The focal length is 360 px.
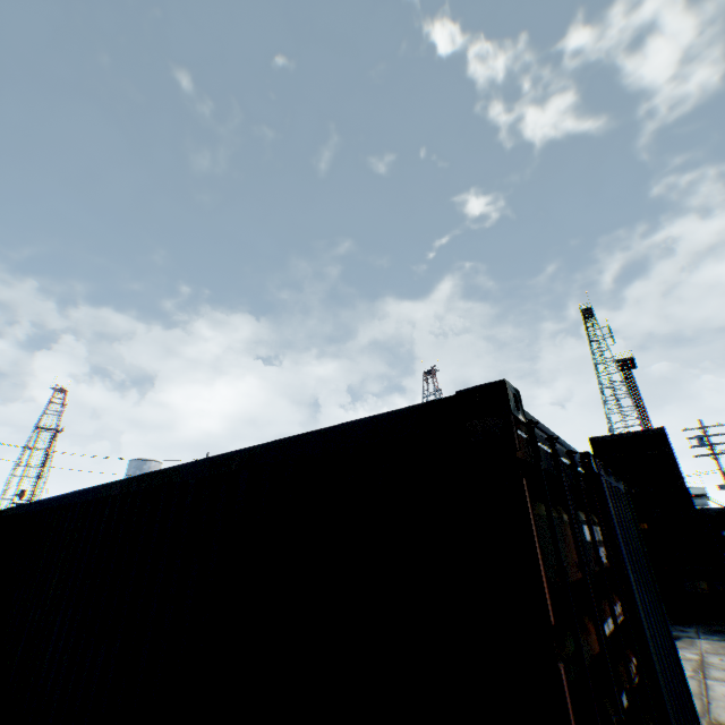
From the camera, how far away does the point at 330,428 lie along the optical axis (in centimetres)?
266

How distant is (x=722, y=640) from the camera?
8562mm

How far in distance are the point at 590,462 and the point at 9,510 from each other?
11.4m

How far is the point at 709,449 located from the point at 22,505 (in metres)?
36.8

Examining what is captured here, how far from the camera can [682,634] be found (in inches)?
358

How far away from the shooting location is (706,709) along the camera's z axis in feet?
17.1

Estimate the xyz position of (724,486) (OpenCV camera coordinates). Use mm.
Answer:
(38409, 13164, 38469)

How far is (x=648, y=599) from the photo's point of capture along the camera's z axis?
13.2 ft

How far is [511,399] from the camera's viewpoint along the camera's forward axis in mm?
1896

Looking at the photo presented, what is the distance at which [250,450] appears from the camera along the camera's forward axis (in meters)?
3.18

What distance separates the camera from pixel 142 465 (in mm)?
49219

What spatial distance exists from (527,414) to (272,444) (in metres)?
1.98

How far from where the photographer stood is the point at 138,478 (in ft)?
14.5

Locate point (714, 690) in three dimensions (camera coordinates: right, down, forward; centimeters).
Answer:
(567, 528, 584)

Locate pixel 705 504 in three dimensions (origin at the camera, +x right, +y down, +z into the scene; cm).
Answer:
(3796, 1575, 4016)

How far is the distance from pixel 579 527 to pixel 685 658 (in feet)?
27.6
